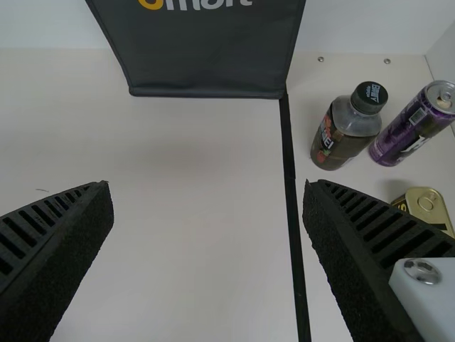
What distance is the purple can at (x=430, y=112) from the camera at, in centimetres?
Around 36.1cm.

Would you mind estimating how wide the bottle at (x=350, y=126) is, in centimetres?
Around 7.6cm.

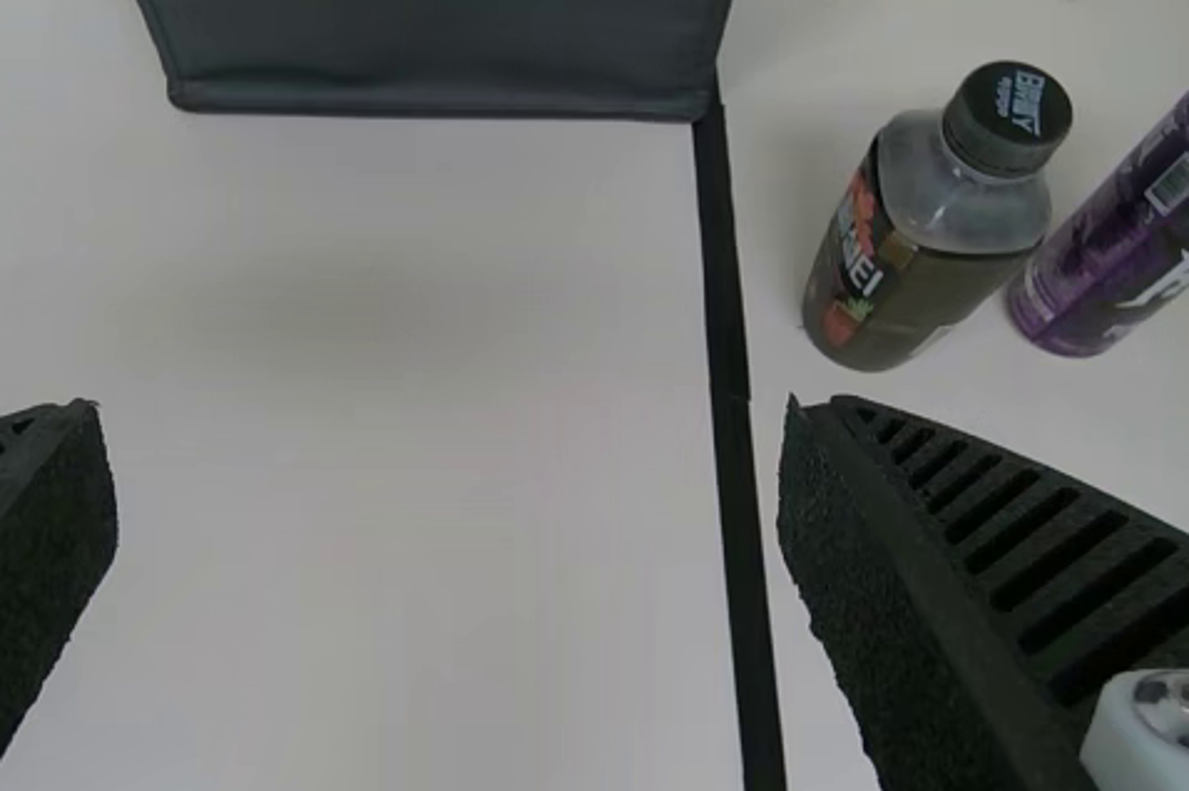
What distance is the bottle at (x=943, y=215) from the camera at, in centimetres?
Around 37.1cm.

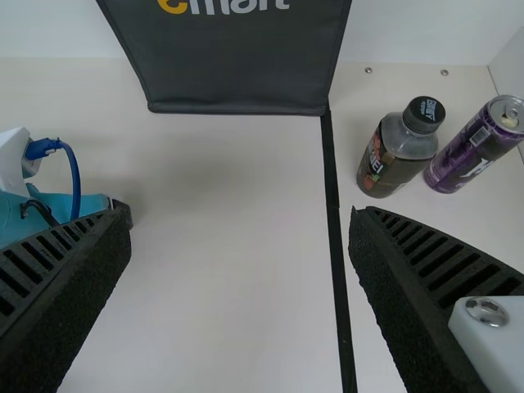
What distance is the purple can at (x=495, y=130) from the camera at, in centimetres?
Around 36.1cm.

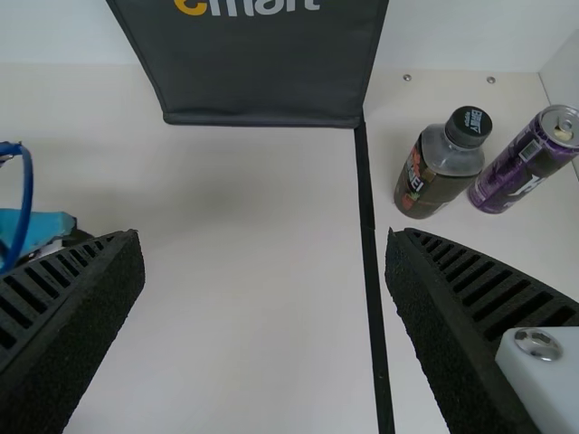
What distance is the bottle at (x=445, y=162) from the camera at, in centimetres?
Around 37.1cm.

